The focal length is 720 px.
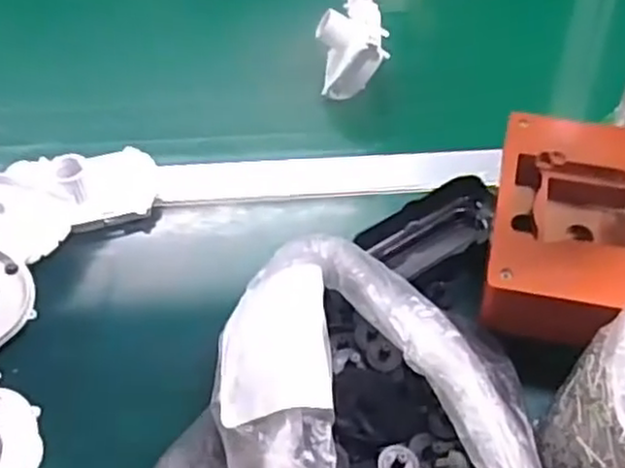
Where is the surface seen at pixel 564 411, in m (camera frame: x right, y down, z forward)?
(0.123, 0.087, 0.345)

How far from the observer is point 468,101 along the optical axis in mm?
1532

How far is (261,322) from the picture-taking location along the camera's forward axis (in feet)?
1.22

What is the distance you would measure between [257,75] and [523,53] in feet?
2.82

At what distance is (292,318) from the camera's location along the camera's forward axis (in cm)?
37.1

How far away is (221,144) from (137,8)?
0.42 metres

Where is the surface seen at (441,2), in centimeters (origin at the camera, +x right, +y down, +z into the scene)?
(26.4, -47.7, 146.4)

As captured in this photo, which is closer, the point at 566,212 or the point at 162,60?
the point at 566,212

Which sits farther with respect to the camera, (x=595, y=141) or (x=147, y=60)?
(x=147, y=60)

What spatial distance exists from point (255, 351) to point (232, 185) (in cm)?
21.6

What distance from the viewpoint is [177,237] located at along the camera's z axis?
51.0cm

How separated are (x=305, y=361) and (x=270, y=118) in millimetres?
1769

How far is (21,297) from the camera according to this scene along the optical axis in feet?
1.49

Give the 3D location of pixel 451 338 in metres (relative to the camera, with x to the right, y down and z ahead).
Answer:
(0.070, 0.053, 0.362)

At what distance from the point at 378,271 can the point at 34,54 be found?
1675 mm

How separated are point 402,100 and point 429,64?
11.5 cm

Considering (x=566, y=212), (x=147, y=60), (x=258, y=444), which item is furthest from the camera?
(x=147, y=60)

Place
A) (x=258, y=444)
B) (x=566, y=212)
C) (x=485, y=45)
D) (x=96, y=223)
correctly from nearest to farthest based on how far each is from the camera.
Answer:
(x=258, y=444), (x=566, y=212), (x=96, y=223), (x=485, y=45)

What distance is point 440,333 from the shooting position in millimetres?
363

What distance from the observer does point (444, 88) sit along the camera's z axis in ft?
5.09

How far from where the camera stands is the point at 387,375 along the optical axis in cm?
38.7

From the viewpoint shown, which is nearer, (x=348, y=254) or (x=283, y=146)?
(x=348, y=254)

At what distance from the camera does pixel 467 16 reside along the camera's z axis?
144.7cm
